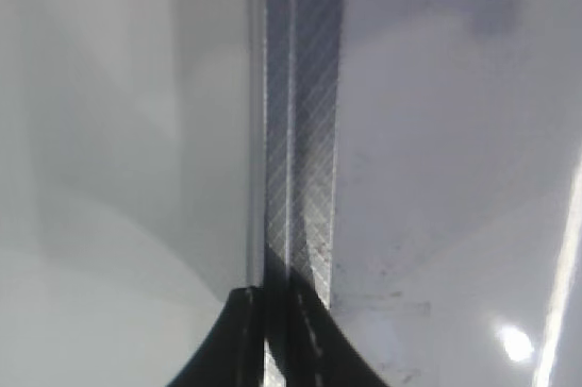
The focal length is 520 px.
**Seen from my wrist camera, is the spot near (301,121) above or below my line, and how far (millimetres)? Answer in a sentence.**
Go 44 millimetres up.

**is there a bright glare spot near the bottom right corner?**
Yes, there's a bright white glare spot near the bottom right.

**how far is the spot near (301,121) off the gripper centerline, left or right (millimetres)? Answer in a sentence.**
I'd say 6 millimetres right.

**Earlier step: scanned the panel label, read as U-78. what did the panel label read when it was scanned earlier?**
The panel label read U-78.

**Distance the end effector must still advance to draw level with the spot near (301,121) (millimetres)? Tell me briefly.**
Close to 18 millimetres.

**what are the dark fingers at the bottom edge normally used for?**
They're normally used for gripping and holding objects.

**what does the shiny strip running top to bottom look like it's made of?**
metal or glossy plastic

